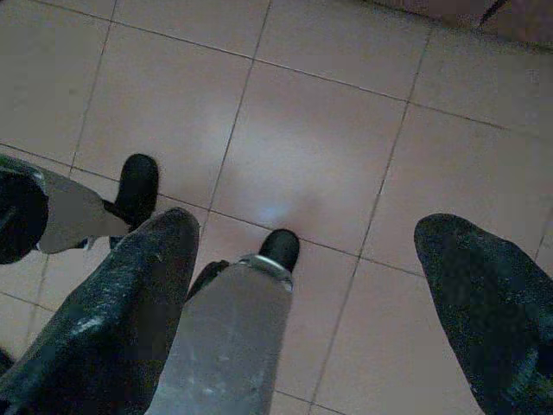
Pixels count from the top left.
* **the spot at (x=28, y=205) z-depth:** 0.33 meters
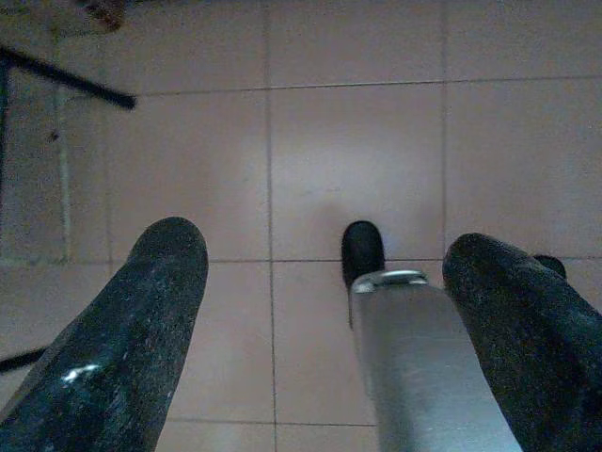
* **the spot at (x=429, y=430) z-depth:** 0.12 meters
